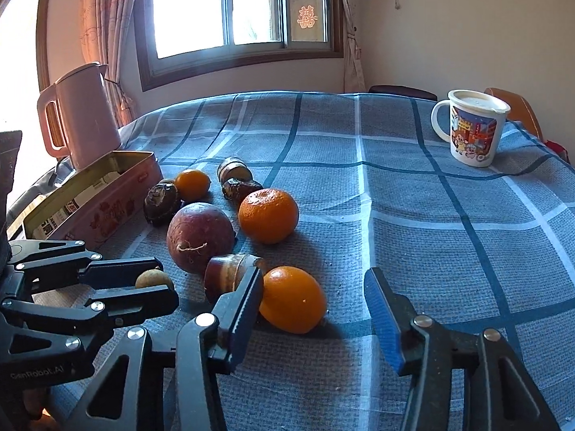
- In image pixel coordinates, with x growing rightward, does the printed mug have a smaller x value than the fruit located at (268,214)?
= no
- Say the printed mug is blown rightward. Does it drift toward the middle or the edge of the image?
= the edge
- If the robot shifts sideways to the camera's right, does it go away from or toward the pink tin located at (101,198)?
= away from
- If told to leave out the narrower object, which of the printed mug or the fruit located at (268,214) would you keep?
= the printed mug
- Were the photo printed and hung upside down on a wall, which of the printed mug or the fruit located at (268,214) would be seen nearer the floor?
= the printed mug
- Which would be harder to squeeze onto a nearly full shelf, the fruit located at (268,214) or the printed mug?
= the printed mug
